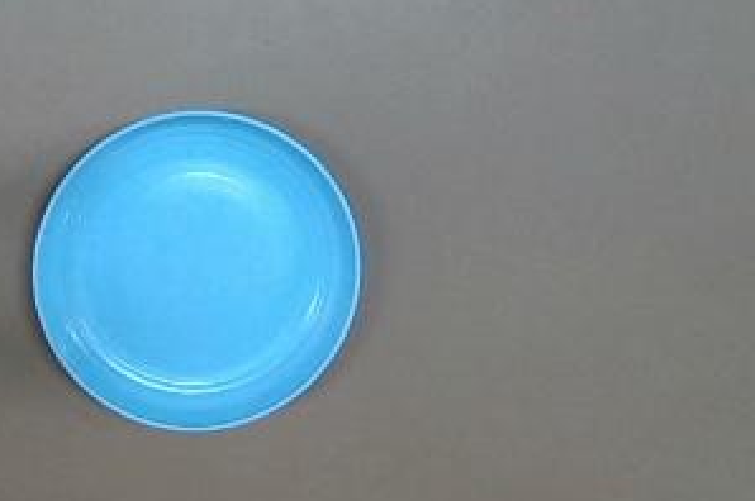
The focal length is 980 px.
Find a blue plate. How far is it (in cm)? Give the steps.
Location: (196, 277)
Edges: (34, 270), (361, 270)
Apparent size = 361 - 34 = 327 px
Real size ~ 19.6 cm
Depth = focal length * real size / apparent size = 980 * 19.6 / 327 = 58.7 cm
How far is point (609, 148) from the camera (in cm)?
62.2
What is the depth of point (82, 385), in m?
0.593
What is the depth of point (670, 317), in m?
0.644
